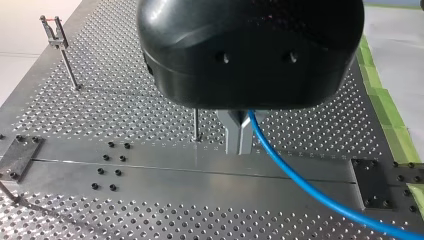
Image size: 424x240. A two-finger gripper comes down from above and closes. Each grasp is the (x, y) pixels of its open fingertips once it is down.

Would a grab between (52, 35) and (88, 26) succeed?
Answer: No

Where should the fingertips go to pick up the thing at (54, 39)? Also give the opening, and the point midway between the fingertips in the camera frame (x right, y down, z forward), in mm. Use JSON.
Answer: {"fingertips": [[34, 34], [72, 24]], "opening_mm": 66, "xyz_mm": [-292, -177, 554]}

